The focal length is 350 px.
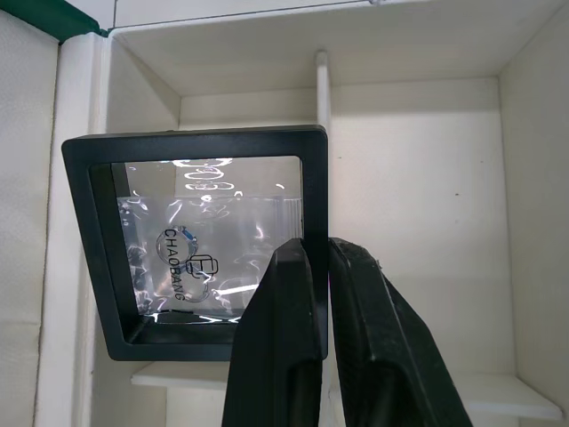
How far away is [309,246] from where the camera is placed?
97 millimetres

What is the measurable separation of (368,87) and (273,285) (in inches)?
4.87

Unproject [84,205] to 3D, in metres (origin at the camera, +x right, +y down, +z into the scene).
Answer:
(-0.056, -0.002, 0.096)

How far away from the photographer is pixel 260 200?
0.098 metres

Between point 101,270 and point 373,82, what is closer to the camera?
point 101,270

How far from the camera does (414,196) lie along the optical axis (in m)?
0.160

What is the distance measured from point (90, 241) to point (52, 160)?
47 mm

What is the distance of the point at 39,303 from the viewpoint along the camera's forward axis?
0.118 m

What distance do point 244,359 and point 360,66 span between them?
0.129 m

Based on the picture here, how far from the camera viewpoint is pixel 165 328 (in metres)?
0.109

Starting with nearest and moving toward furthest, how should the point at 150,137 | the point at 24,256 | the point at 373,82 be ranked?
the point at 150,137
the point at 24,256
the point at 373,82

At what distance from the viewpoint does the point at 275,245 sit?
3.97 inches

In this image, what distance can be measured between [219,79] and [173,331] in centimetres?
11.1

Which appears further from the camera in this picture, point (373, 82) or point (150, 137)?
point (373, 82)

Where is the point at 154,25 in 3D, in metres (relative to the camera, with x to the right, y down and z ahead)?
(-0.048, -0.068, 0.128)

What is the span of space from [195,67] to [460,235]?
0.138 metres

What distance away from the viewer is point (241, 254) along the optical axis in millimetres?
102

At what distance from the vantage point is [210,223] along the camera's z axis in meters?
0.100

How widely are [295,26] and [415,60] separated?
5.3 centimetres

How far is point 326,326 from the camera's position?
101mm

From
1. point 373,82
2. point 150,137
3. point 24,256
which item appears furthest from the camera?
point 373,82

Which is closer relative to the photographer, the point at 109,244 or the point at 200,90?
the point at 109,244

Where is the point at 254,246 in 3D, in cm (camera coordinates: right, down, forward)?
(-0.9, 1.0, 10.1)
